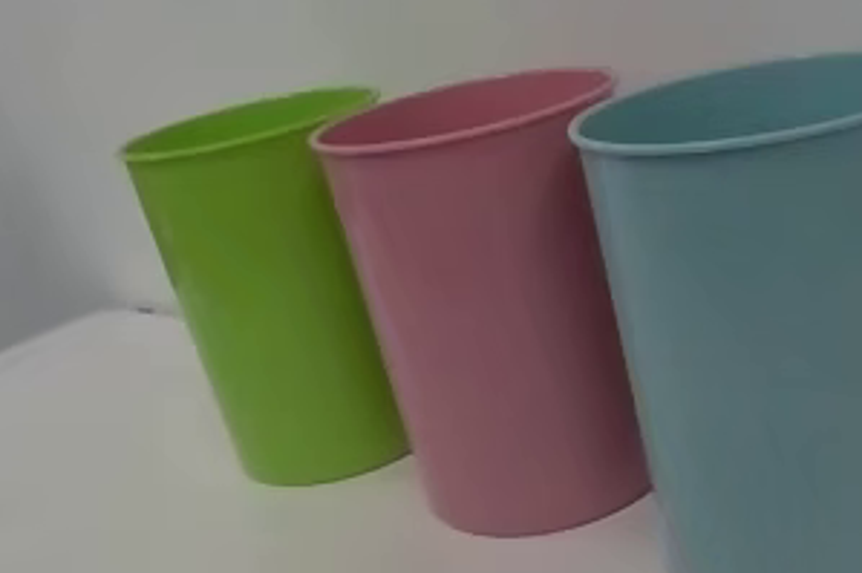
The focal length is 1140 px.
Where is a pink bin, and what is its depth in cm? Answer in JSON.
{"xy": [494, 303], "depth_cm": 56.5}
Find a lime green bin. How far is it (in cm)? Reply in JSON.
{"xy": [269, 280], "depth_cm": 67.2}
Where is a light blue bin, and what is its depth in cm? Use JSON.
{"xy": [794, 326], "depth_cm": 44.6}
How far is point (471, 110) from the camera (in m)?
0.67
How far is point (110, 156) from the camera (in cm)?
106.1
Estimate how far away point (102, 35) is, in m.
0.98
